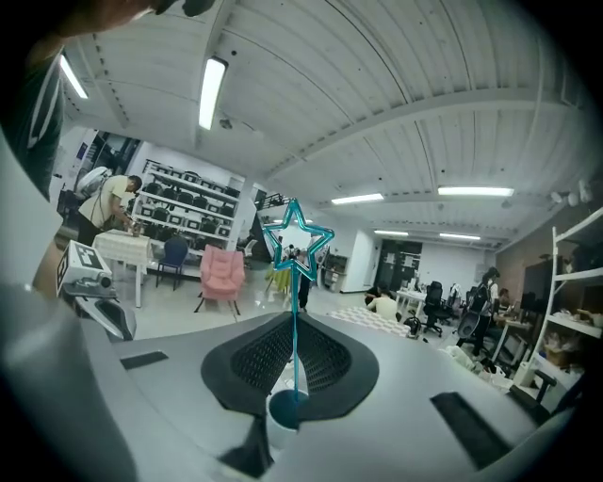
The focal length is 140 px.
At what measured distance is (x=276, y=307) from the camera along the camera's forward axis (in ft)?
8.46

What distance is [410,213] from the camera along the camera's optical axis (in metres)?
3.46

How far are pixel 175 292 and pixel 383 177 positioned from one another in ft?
14.20

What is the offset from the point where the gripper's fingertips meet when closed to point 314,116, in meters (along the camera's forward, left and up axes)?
(1.466, -0.209, 1.767)

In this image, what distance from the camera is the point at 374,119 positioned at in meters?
1.28

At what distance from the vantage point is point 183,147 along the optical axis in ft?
7.70

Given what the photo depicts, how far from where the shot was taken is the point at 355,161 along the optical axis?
229.3cm

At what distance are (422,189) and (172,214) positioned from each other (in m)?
4.95

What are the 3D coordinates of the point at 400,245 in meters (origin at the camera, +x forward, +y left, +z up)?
(4.807, -3.880, -0.126)

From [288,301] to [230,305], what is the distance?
1.30 m

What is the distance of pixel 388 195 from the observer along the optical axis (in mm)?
3028

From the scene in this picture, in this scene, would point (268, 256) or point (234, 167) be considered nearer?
point (234, 167)

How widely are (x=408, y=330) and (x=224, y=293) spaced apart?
7.227ft

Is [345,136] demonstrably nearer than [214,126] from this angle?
Yes

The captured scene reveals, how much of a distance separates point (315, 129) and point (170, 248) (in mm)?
3128

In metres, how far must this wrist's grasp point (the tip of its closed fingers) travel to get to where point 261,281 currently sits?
4.03

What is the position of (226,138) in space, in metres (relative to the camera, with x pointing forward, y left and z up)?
(2.298, 1.444, 2.051)

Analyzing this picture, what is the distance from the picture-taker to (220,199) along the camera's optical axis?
287.1 centimetres

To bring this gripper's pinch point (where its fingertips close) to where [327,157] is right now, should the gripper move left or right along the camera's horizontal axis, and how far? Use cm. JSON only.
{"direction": "right", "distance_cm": 52.6}

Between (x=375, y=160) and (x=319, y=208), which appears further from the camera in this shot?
(x=319, y=208)

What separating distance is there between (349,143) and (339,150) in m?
0.23

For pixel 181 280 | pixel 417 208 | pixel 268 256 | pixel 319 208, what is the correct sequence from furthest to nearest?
1. pixel 268 256
2. pixel 319 208
3. pixel 417 208
4. pixel 181 280

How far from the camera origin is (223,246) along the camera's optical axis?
3009 mm

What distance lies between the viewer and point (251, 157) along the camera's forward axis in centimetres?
289.7

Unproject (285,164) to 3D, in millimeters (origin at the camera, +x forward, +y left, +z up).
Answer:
(2833, 288, 1665)

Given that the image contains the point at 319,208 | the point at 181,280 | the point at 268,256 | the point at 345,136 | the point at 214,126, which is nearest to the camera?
the point at 345,136

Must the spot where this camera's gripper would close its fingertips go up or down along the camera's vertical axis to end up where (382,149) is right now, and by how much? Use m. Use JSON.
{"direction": "up", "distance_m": 1.481}
